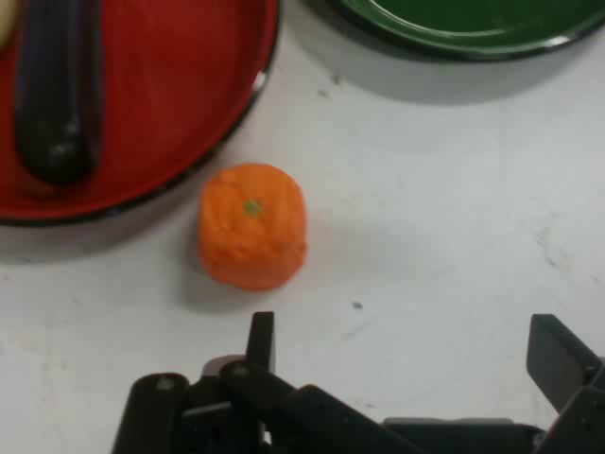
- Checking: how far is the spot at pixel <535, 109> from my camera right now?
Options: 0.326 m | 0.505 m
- 0.326 m
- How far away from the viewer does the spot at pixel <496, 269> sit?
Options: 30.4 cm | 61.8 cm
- 30.4 cm
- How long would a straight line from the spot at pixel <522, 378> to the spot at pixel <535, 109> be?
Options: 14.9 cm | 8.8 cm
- 14.9 cm
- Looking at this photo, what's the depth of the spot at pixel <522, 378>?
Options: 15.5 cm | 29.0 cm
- 29.0 cm
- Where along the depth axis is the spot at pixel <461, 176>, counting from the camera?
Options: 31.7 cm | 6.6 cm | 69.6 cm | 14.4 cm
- 31.7 cm
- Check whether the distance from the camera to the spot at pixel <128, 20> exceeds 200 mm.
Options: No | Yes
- Yes
